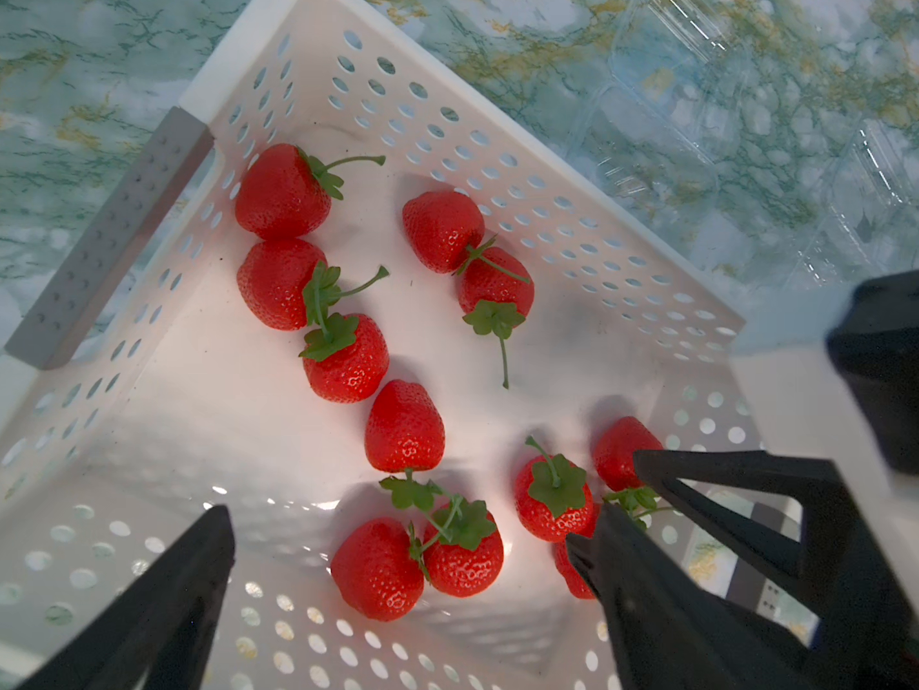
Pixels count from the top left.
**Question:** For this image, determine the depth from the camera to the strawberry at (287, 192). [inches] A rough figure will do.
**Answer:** 8

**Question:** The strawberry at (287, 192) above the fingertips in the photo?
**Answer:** yes

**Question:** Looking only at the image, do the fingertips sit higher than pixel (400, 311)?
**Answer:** no

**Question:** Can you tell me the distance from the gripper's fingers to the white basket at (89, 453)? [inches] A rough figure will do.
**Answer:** 7

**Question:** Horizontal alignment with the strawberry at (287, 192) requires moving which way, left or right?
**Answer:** left

